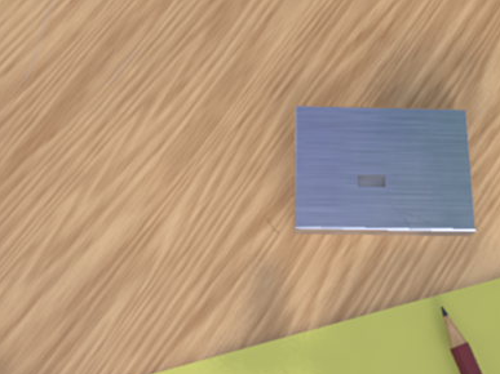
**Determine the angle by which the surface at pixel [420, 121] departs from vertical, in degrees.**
90°

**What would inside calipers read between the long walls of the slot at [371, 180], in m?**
0.005 meters

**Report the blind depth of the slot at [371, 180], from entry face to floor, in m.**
0.007 meters

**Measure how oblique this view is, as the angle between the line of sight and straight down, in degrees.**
17°

